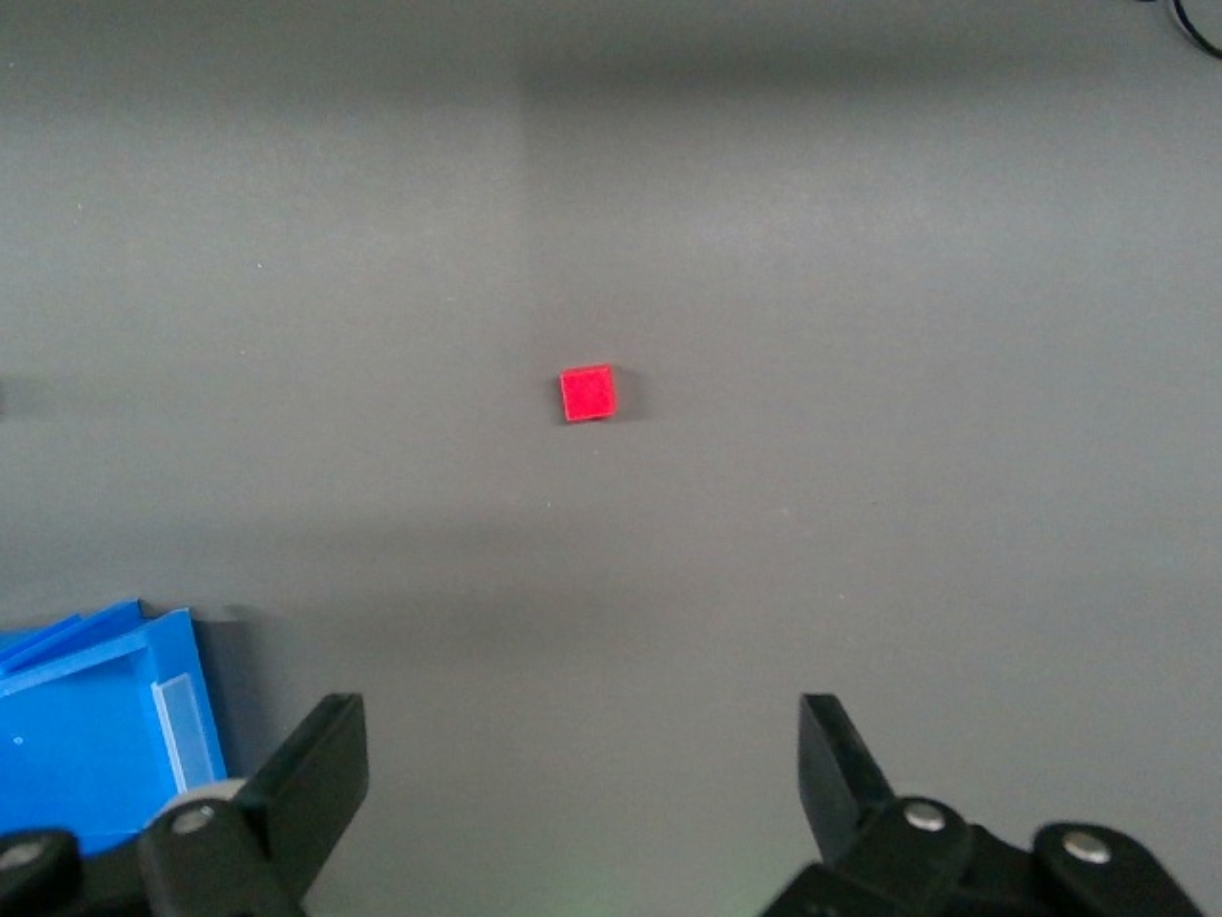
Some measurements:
1. How wide should I open the fingers to get around the red cube, in inches?
1.6 inches
2. How far back from the lens is the red cube, in inches?
22.6 inches
